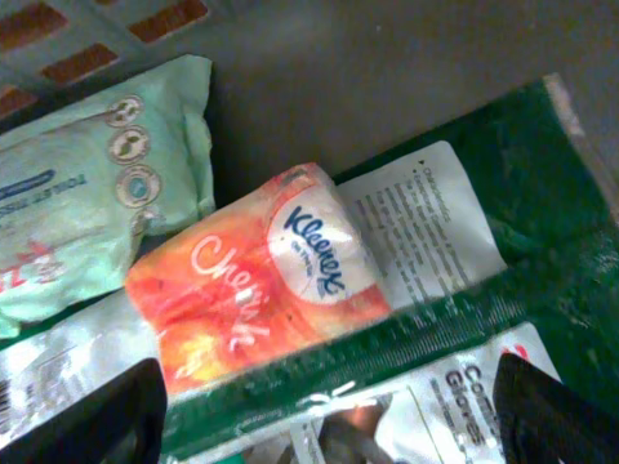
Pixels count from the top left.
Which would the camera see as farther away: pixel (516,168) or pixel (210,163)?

pixel (210,163)

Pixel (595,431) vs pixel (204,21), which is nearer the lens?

pixel (595,431)

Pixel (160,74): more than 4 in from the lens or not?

Yes

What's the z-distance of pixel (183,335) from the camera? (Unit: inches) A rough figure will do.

5

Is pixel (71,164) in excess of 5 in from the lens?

Yes

